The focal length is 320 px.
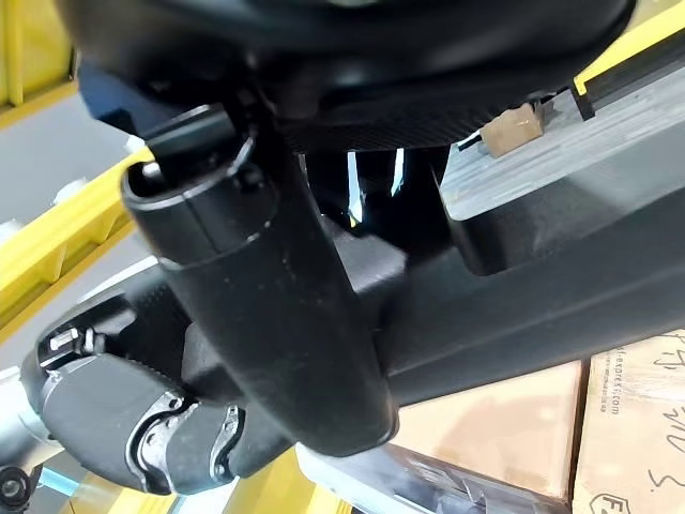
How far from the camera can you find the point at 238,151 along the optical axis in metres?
0.052

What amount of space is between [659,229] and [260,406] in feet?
0.371

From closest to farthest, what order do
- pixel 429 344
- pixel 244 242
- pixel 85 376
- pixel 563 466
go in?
pixel 244 242 → pixel 429 344 → pixel 85 376 → pixel 563 466

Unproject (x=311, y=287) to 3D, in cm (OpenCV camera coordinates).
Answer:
(-0.6, 0.4, 6.2)

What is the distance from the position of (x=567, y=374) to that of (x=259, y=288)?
47.3cm

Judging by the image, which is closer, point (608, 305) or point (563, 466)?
point (608, 305)

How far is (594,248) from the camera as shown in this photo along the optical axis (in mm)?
92

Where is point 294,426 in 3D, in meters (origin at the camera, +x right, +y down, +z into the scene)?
(-0.011, 0.039, 0.078)

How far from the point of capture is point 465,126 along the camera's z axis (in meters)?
0.062

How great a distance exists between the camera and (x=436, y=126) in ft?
0.201

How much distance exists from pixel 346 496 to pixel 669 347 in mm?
418

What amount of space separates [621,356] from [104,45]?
468 mm

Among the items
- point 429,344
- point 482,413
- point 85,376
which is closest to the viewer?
point 429,344

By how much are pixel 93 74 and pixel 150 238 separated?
0.99 inches

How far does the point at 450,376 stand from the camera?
0.309 ft

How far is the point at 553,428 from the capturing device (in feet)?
1.216

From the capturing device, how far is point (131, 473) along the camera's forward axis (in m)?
0.143

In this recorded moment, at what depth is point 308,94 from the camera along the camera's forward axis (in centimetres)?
5.2

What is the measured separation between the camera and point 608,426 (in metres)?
0.320

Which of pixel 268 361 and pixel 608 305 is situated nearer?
pixel 268 361

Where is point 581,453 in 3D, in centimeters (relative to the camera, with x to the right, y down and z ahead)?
(24.3, 19.1, 32.5)

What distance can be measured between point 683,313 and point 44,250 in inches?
26.07

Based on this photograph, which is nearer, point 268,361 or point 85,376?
point 268,361
